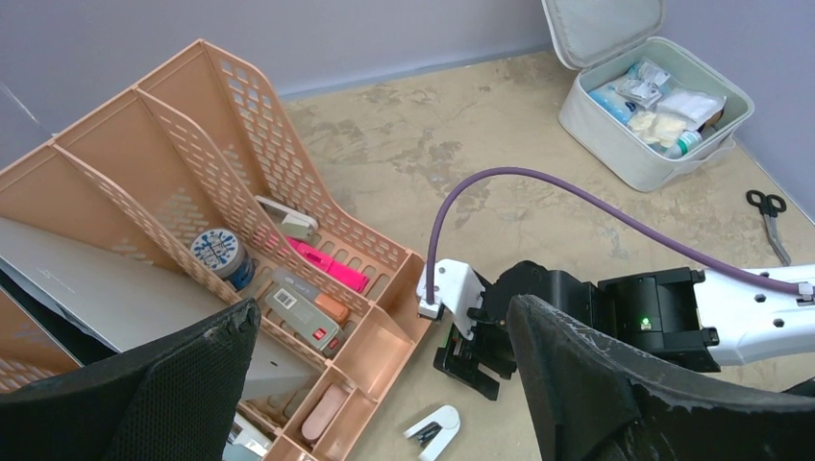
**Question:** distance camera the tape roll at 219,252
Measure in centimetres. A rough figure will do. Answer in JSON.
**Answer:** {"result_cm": 50}

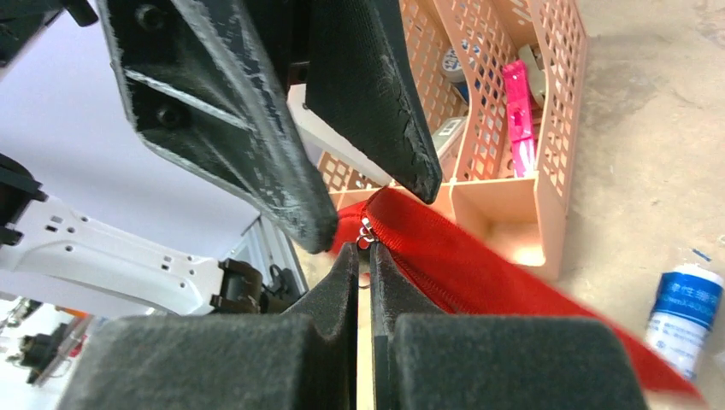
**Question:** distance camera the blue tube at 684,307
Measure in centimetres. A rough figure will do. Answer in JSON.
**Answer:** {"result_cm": 26}

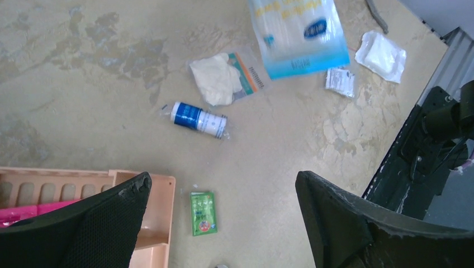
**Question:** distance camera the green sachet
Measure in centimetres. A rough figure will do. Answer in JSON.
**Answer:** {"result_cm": 33}

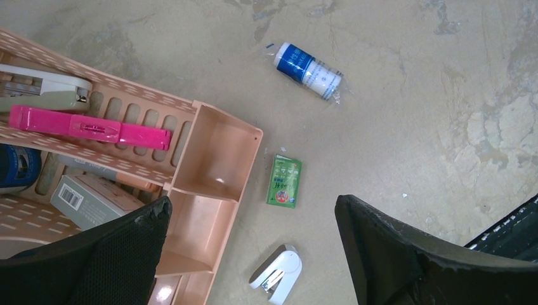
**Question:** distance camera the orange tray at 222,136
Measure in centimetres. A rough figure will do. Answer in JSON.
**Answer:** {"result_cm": 33}

